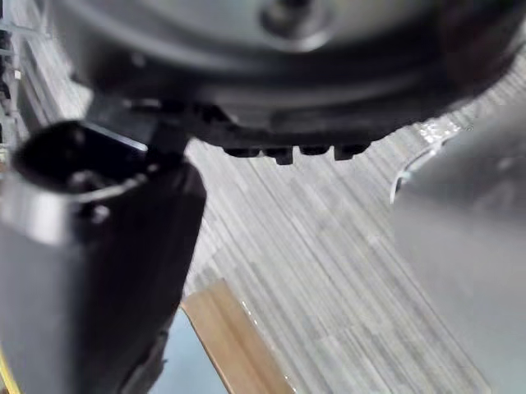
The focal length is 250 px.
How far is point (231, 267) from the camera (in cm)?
114.3
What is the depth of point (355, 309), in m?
0.82
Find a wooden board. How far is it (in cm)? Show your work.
Position in the image: (247, 368)
Opposite edges: (212, 361), (257, 334)
Apparent size = √((257 − 212)² + (361 − 334)²) = 52 px
Actual size ≈ 21.4 cm
Distance = focal length × actual size / apparent size = 250 × 21.4 / 52 = 102.9 cm
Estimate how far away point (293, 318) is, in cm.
99.1
